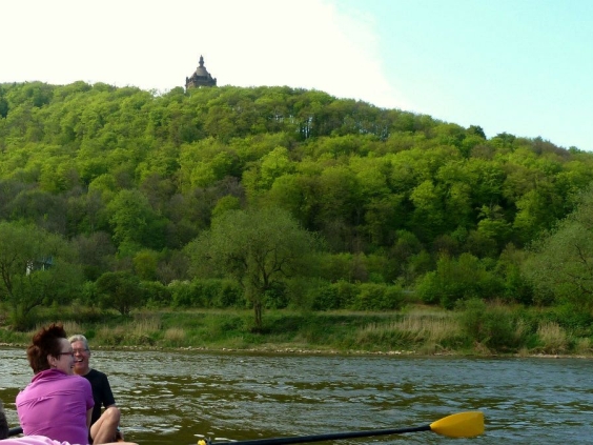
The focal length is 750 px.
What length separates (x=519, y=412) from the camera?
16812 millimetres

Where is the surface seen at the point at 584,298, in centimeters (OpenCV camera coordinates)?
(1471, 387, 3847)

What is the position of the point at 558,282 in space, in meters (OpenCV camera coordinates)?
(13.46, 3.08, 38.59)

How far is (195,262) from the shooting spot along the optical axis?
43.5 m

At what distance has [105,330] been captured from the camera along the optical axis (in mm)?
39062

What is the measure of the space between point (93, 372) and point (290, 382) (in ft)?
49.6

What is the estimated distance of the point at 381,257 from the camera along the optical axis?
69.9 metres

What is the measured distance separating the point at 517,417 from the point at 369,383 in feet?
21.7

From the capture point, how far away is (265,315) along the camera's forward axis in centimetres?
4312

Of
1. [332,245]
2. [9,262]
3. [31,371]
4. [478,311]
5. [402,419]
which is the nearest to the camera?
[402,419]

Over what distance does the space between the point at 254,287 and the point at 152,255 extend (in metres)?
27.6

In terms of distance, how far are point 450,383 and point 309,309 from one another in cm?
1976

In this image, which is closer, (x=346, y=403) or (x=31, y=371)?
(x=346, y=403)

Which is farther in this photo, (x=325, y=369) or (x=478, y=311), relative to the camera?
(x=478, y=311)

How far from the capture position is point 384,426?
47.3 ft

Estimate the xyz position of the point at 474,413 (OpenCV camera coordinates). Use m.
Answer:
(2.08, 2.23, 8.77)

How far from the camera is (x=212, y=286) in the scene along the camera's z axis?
48.1 m

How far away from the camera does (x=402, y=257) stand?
75750 mm

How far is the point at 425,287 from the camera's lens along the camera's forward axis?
4987 centimetres

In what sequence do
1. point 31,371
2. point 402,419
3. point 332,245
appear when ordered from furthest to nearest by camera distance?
1. point 332,245
2. point 31,371
3. point 402,419

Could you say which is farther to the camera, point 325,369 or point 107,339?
point 107,339

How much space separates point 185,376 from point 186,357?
8.56m

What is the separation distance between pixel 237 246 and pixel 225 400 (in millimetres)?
23769
